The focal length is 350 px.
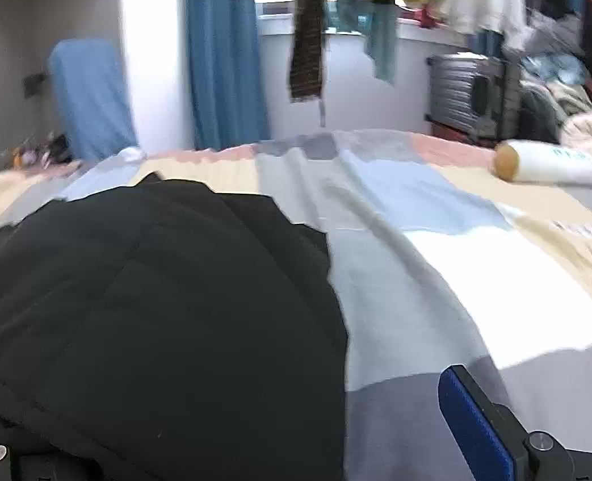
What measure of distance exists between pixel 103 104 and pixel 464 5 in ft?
4.215

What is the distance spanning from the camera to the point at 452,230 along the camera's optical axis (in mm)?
332

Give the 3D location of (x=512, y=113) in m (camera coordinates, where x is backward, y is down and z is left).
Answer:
(-1.346, -0.632, -1.015)

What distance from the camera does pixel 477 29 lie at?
0.973 m

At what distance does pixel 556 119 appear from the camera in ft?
4.133

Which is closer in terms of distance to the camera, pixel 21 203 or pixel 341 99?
pixel 21 203

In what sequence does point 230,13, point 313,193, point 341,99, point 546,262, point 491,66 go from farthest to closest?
point 341,99
point 230,13
point 491,66
point 313,193
point 546,262

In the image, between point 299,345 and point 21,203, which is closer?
point 299,345

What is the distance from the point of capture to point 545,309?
0.719ft

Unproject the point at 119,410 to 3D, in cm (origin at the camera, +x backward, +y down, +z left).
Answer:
(-6.4, 3.7, 4.0)

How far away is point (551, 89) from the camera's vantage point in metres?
1.271

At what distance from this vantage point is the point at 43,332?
0.234 feet

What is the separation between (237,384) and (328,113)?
2.038 m

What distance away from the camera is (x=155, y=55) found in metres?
1.268

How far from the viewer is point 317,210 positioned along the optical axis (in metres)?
0.386

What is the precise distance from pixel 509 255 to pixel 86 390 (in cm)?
33.8

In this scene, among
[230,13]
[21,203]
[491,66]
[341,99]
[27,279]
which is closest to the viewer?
[27,279]

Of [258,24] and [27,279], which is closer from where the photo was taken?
[27,279]

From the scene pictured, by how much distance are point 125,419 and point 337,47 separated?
2.046 meters

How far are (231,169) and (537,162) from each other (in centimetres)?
50.9

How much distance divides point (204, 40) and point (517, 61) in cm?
168.5

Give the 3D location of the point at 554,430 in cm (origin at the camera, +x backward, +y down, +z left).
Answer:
(-13.0, 10.2, -14.3)

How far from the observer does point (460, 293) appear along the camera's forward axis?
0.241m
